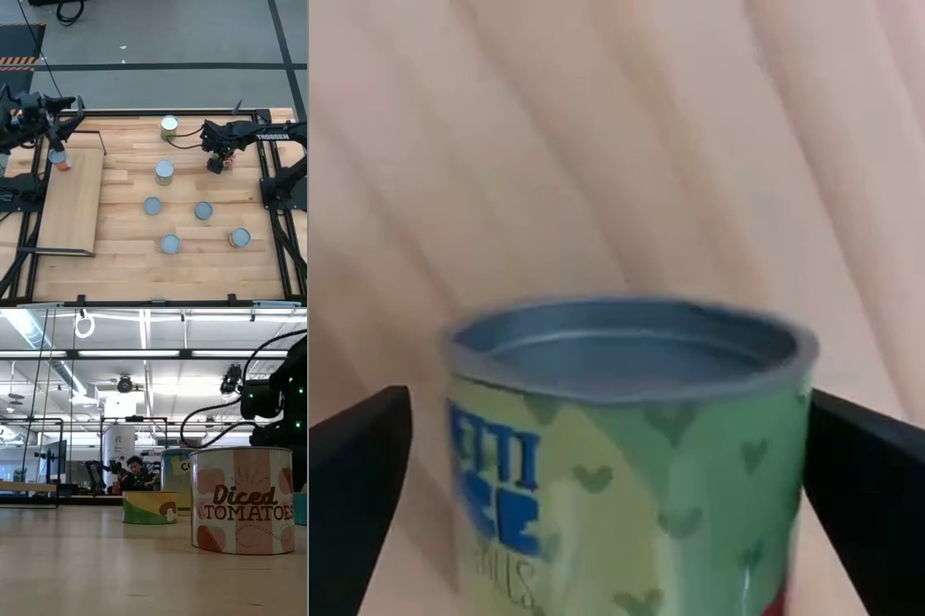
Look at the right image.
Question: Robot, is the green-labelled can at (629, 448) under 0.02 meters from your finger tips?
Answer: no

